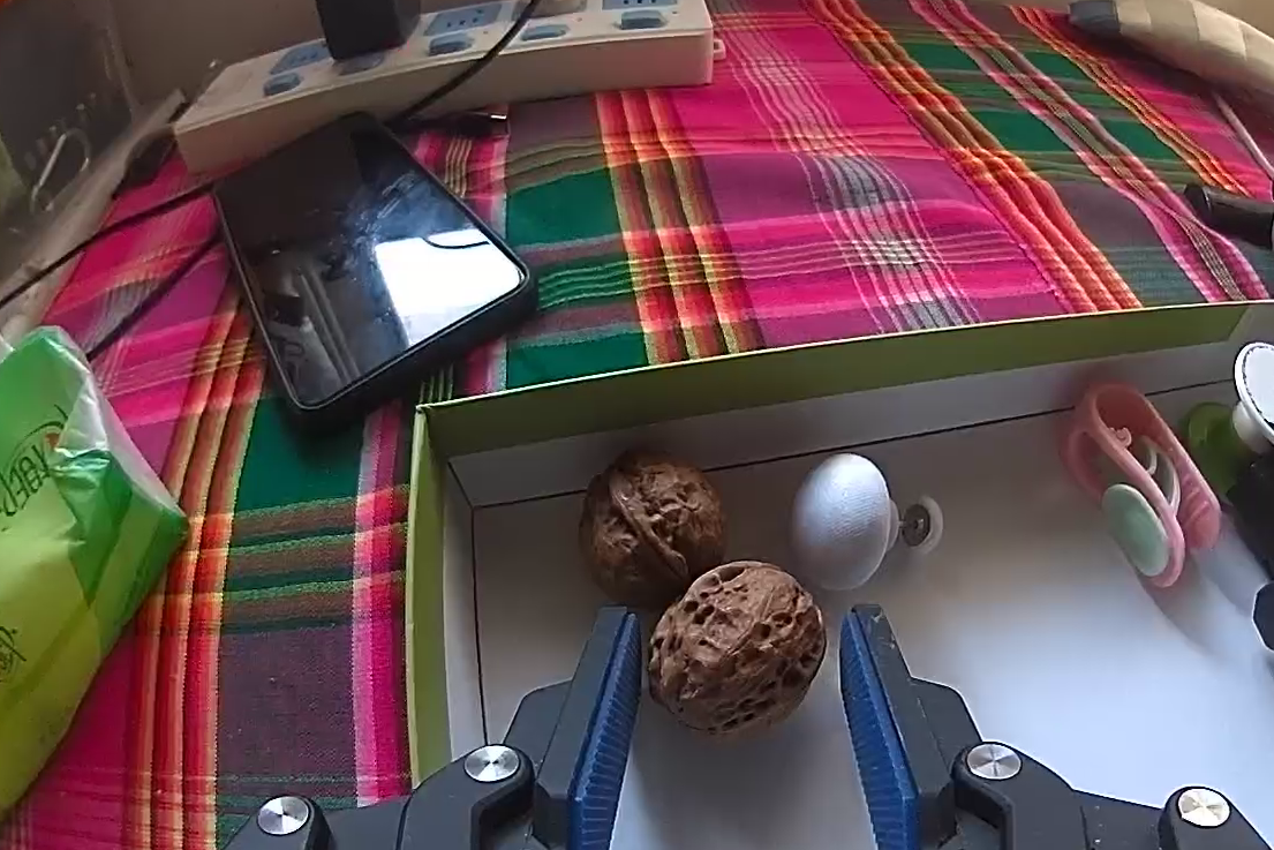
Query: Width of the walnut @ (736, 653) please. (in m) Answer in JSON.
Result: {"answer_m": 0.029}
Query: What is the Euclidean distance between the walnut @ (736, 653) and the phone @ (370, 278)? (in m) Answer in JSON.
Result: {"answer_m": 0.151}
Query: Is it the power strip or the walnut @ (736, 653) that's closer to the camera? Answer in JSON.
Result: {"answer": "walnut"}
